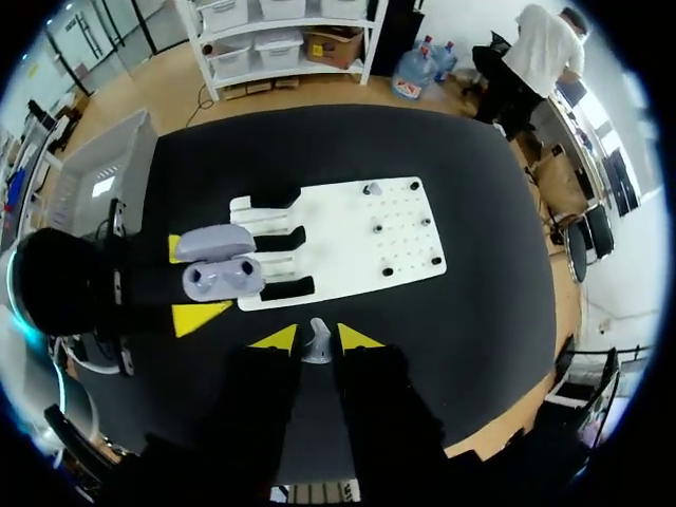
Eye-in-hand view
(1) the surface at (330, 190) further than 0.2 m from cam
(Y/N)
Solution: Y
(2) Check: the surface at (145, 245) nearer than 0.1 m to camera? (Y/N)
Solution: N
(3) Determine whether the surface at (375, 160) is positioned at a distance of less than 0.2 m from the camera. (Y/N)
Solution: N
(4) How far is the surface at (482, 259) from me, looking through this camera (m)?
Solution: 0.31
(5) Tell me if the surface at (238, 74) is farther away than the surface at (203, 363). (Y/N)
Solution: Y
